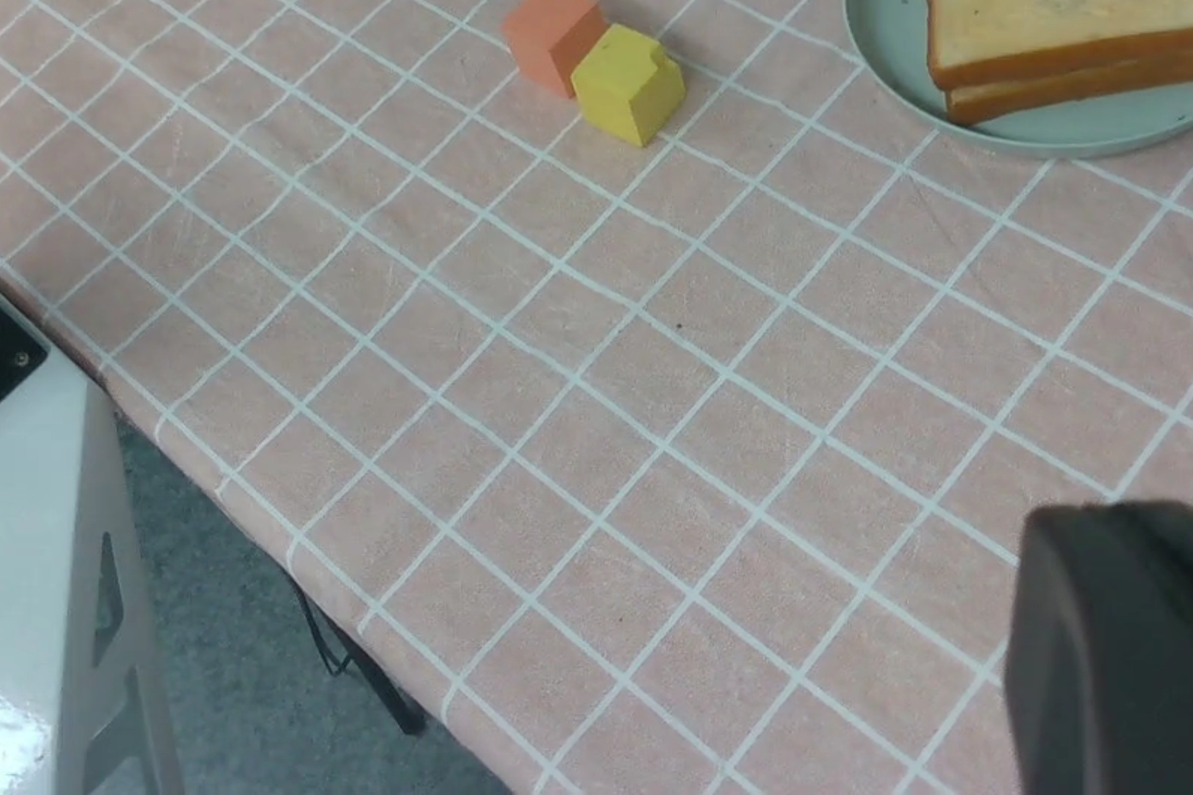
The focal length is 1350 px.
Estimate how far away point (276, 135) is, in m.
0.695
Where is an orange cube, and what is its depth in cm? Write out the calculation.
Pixel: (551, 29)
Edge pixels: (510, 12), (589, 52)
Span in pixels = sqrt((589 - 510)^2 + (52 - 12)^2) = 89 px
True span: about 4.2 cm
Depth = focal length * true span / span in pixels = 1350 * 4.2 / 89 = 63.7 cm
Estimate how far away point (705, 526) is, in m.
0.520
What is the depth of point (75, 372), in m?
0.636
